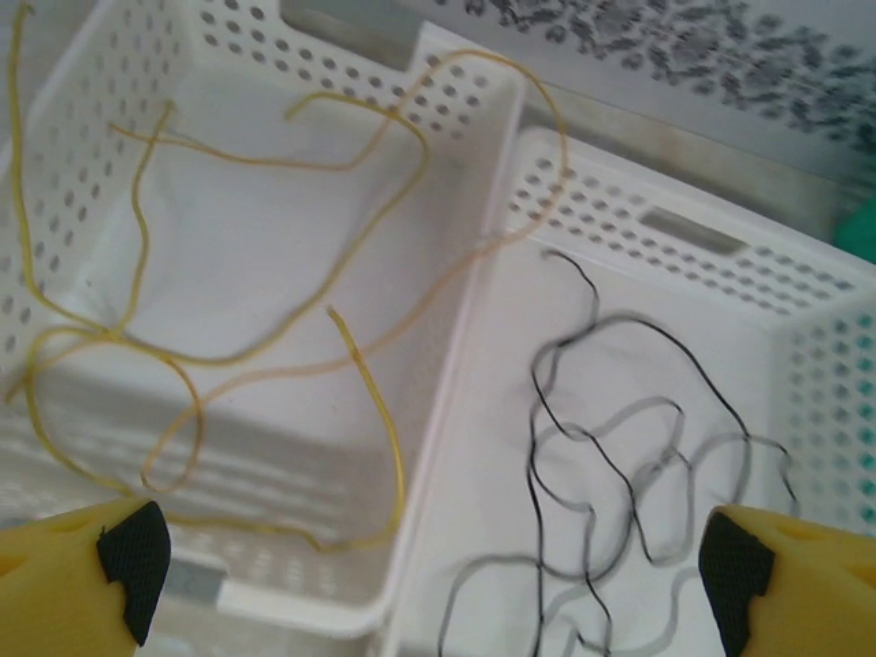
Question: Which direction, left or right, aligns the end effector with the white basket at (248, 238)?
[A] right [B] left
Answer: B

Question: Along the tool's pointing axis, how far past the tip is the white basket at (248, 238)?
[A] 24.2 cm [B] 15.5 cm
Answer: A

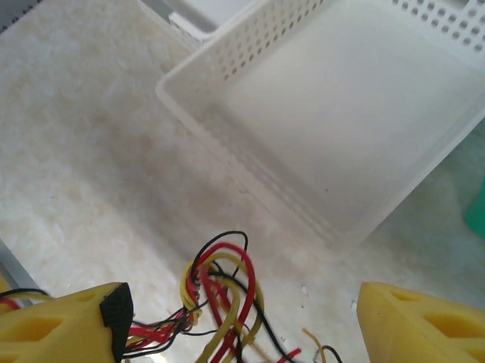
Question: Which direction, left or right, aligns the end effector with the outer white basket at (330, 102)?
[A] right [B] left
Answer: A

Question: Along the tool's pointing axis, how far past the tip is the outer white basket at (330, 102)?
[A] 31.4 cm [B] 14.8 cm
Answer: A

